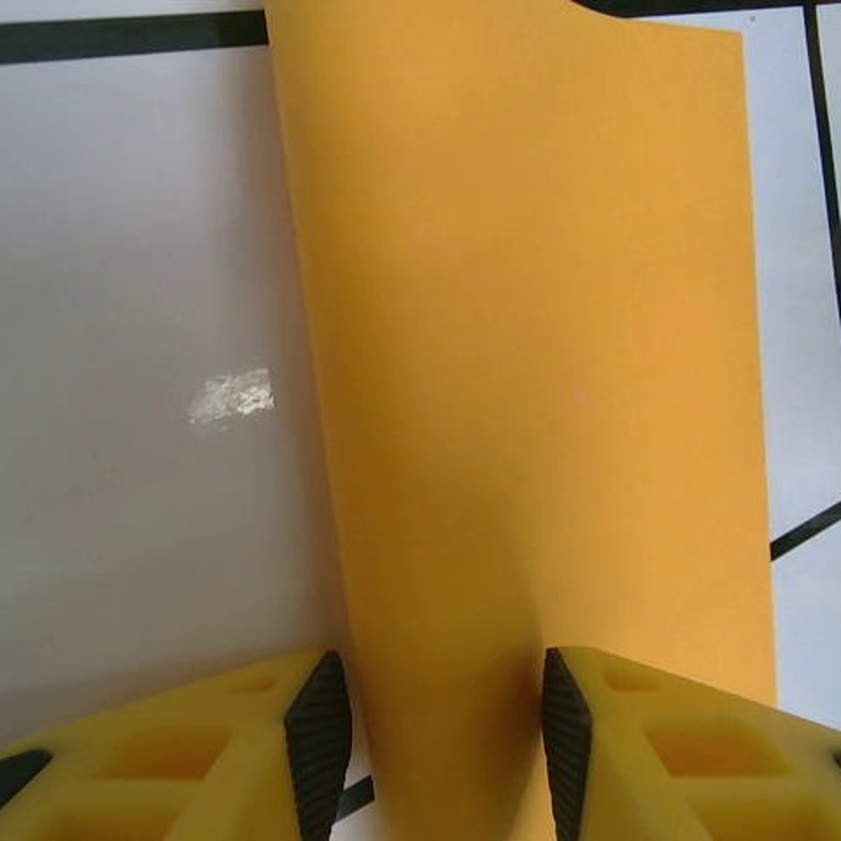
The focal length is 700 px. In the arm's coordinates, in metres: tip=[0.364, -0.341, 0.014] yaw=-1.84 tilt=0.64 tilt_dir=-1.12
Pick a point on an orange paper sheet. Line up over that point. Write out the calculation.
Orange paper sheet: at (521, 170)
Where the gripper would land: (439, 677)
Offset right in the image ≈ 0.013 m
Offset up in the image ≈ 0.069 m
Image right, in the arm's axes = (cos(yaw), sin(yaw)) = (cos(-1.84), sin(-1.84)) = (-0.266, -0.964)
Image up, in the arm's axes = (-sin(yaw), cos(yaw)) = (0.964, -0.266)
Move = offset right × image right + offset up × image up = 0.013 × (-0.266, -0.964) + 0.069 × (0.964, -0.266) = (0.063, -0.031) m
New position = tip + move = (0.364, -0.341) + (0.063, -0.031) = (0.427, -0.372) m
Distance to move = √(0.063² + (-0.031)²) = 0.070 m
Lined up already (within 0.02 m)? 0.070 ≥ 0.02, so no
